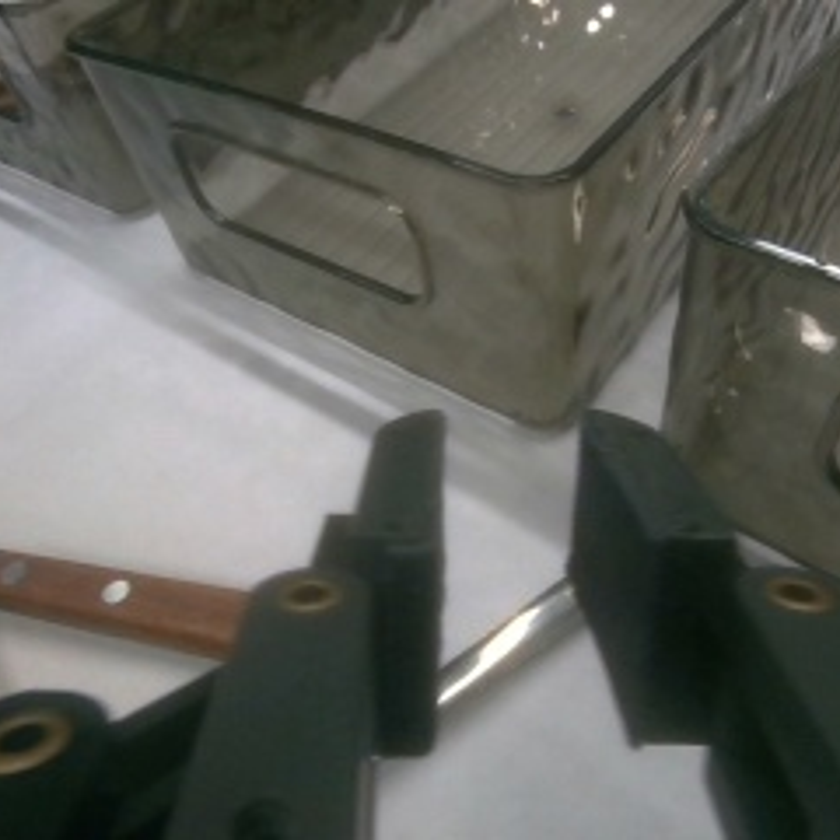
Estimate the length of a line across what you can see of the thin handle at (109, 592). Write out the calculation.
Actual size ≈ 1.3 cm
Edges: (102, 630), (113, 572)
Size in the image = sqrt((113 - 102)^2 + (630 - 572)^2) = 59 px
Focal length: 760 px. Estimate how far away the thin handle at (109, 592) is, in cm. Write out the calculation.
Depth = focal length * actual size / size in the image = 760 * 1.3 / 59 = 16.7 cm
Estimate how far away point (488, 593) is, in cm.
17.0
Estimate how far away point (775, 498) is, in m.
0.151
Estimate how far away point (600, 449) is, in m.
0.091
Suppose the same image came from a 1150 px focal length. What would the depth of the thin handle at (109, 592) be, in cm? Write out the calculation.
Depth = focal length * actual size / size in the image = 1150 * 1.3 / 59 = 25.3 cm
